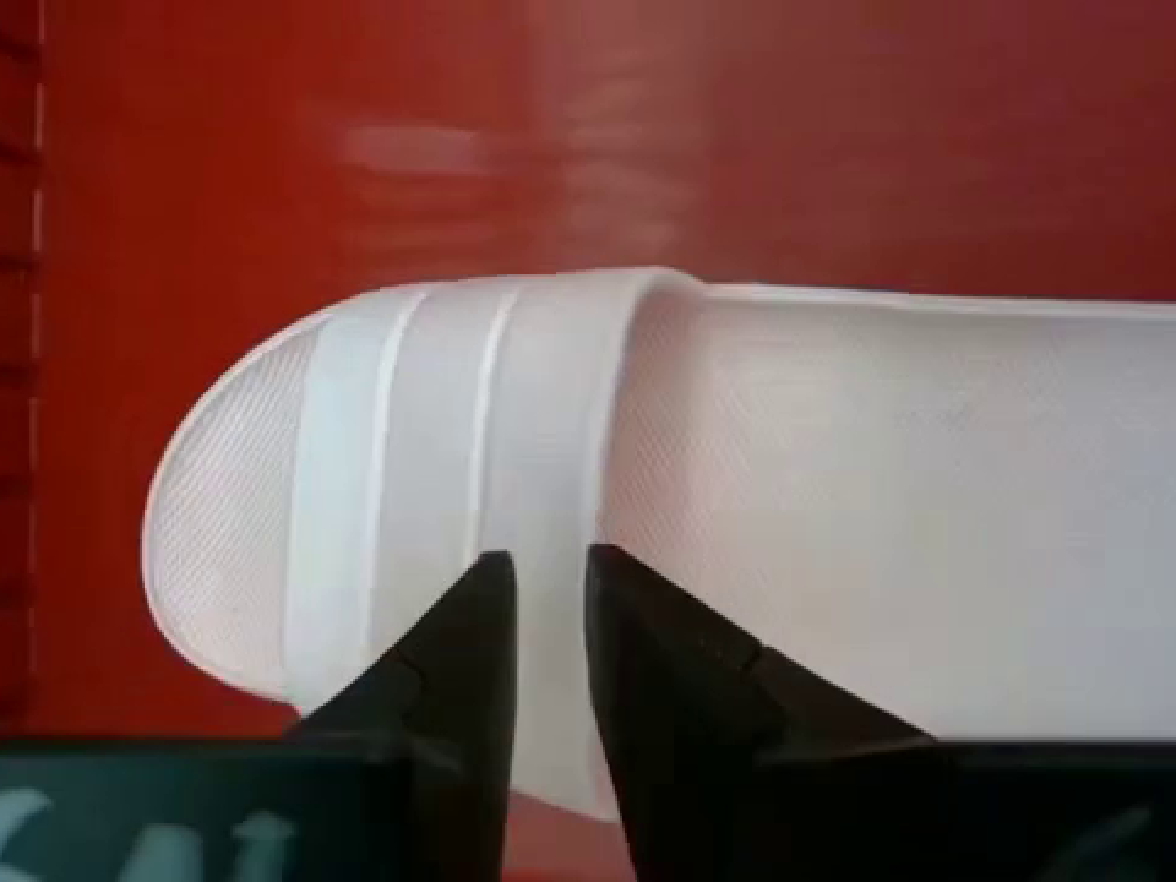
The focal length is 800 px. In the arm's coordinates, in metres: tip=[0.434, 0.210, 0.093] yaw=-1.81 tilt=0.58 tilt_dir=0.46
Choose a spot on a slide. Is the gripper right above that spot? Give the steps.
Slide: pixel (870, 515)
Going straight down, the gripper lands at: (663, 559)
Error right in the picture ≈ 0.043 m
Error up in the picture ≈ 0.009 m
Picture right, in the arm's axes = (cos(yaw), sin(yaw)) = (cos(-1.81), sin(-1.81)) = (-0.237, -0.972)
Picture up, in the arm's axes = (-sin(yaw), cos(yaw)) = (0.972, -0.237)
Move = error right × picture right + error up × picture up = 0.043 × (-0.237, -0.972) + 0.009 × (0.972, -0.237) = (-0.001, -0.044) m
Target = tip + move = (0.434, 0.210) + (-0.001, -0.044) = (0.433, 0.166) m
Distance to move = √((-0.001)² + (-0.044)²) = 0.044 m
Lined up (within 0.02 m)? 0.044 ≥ 0.02, so no
